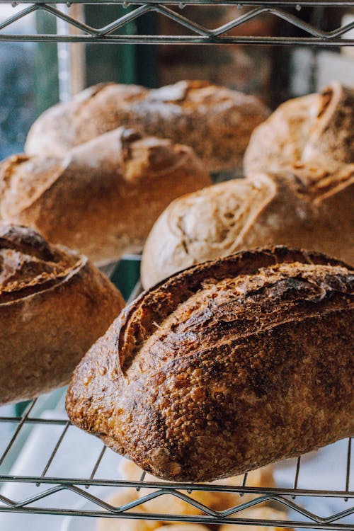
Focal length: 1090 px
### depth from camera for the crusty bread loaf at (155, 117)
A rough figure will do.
114 centimeters

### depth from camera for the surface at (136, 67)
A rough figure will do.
139 centimeters

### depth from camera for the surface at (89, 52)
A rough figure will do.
127 centimeters

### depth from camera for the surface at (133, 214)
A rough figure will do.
100 centimeters

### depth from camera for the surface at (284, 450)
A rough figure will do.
70 centimeters

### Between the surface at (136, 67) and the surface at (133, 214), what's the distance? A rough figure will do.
44 centimeters

